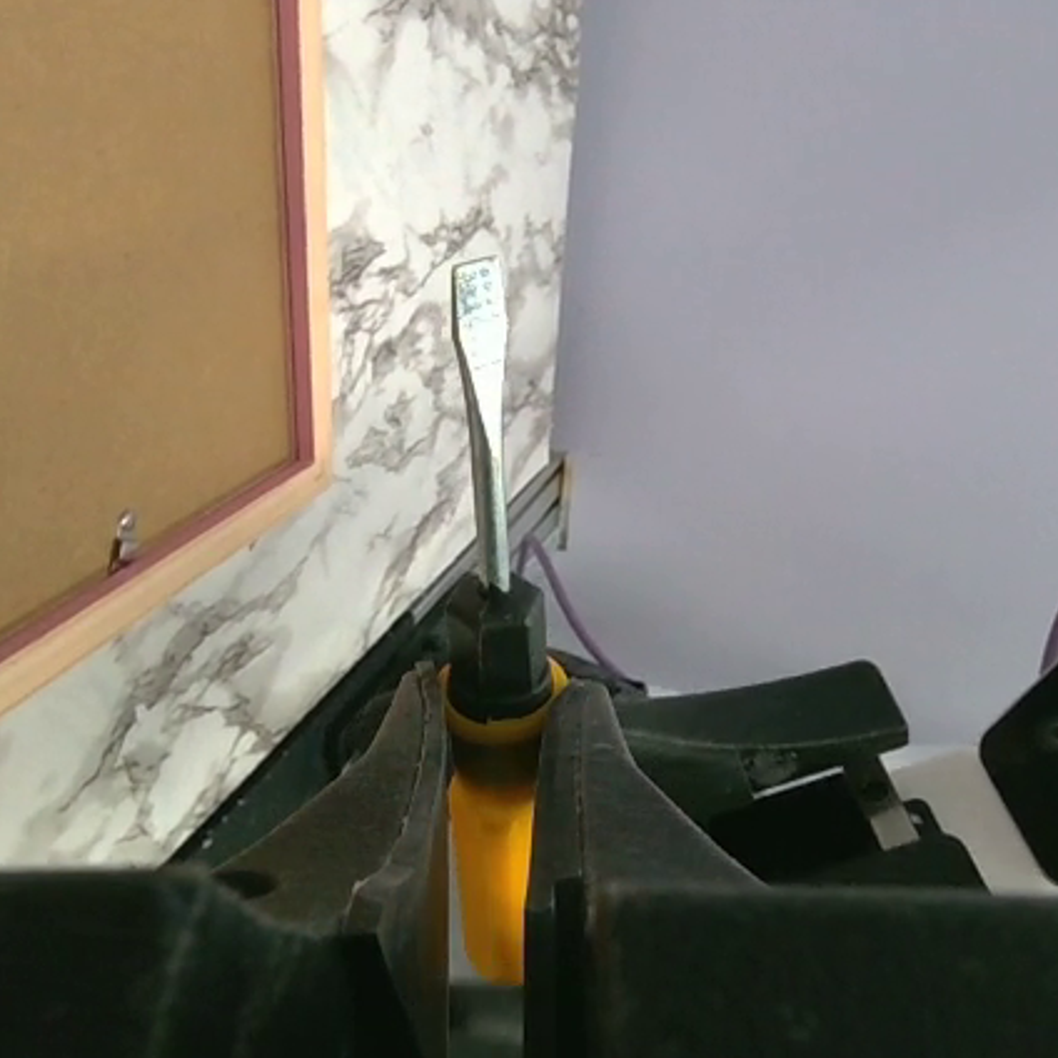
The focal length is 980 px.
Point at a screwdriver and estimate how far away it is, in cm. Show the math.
Location: (497, 677)
Opposite edges: (447, 620), (545, 620)
Apparent size = 545 − 447 = 98 px
Real size ≈ 1.3 cm
Depth = focal length × real size / apparent size = 980 × 1.3 / 98 = 13.0 cm
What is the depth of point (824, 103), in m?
0.650
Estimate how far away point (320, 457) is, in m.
0.395
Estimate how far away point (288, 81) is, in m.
0.328
